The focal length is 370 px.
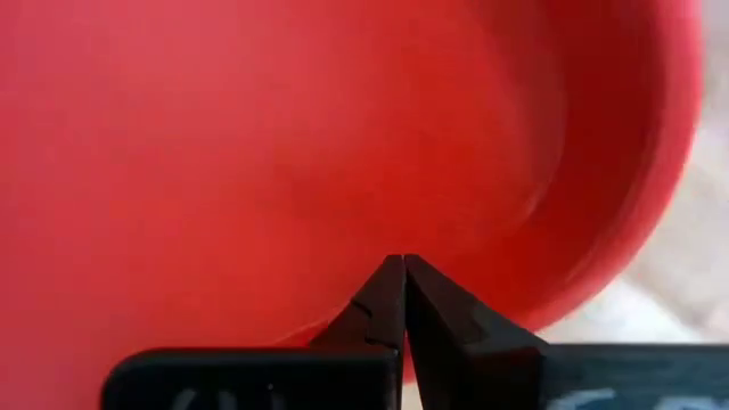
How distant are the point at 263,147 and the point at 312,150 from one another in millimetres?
17

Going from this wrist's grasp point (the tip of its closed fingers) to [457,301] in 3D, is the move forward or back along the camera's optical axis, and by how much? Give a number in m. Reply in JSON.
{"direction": "back", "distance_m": 0.035}

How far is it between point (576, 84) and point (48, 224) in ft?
0.61

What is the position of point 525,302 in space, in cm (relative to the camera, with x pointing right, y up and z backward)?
(5.0, -3.1, -11.8)

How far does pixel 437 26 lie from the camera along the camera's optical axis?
116mm

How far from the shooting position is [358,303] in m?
0.07

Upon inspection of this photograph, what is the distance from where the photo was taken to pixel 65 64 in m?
0.12

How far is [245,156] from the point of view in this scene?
127 mm

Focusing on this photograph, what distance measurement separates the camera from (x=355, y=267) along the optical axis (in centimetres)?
12.8

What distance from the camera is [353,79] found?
0.396 ft

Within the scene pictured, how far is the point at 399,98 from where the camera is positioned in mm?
122

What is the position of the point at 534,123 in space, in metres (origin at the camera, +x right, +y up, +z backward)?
(0.054, 0.027, -0.122)

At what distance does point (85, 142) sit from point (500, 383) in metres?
0.14

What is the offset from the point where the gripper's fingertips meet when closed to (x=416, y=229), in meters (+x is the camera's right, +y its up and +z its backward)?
(0.005, 0.010, -0.017)

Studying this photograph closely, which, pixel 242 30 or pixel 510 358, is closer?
pixel 510 358

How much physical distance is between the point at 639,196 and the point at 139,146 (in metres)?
0.17

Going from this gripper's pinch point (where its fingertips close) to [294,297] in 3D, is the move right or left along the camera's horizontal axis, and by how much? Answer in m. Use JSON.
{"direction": "left", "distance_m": 0.038}

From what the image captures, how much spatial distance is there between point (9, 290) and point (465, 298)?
16.0cm

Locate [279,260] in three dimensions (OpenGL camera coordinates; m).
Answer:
(-0.033, -0.019, -0.132)

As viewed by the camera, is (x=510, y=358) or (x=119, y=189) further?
(x=119, y=189)

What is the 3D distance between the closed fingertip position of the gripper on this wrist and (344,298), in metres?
0.03

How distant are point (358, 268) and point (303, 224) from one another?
0.02 meters

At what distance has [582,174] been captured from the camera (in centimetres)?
12.0

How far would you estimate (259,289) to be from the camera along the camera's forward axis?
13.3 centimetres
